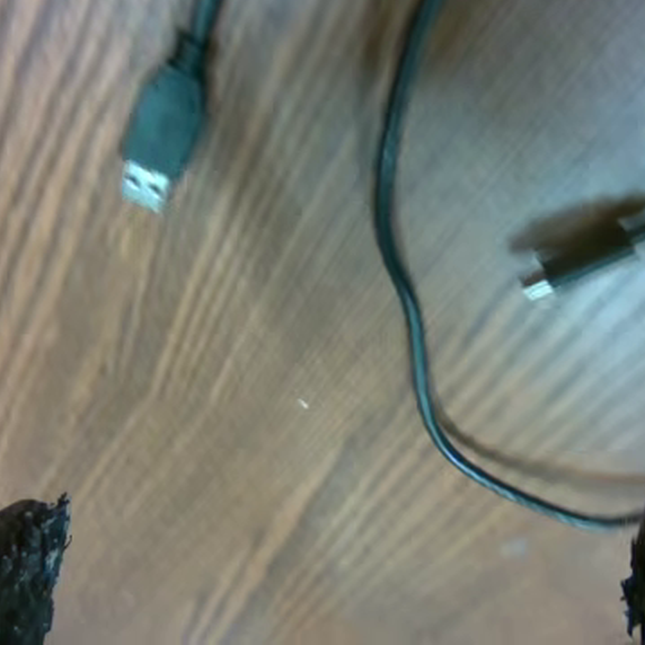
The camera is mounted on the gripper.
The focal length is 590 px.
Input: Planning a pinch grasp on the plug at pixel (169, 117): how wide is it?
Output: 1.7 centimeters
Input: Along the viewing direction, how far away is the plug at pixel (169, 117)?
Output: 14.3 centimeters
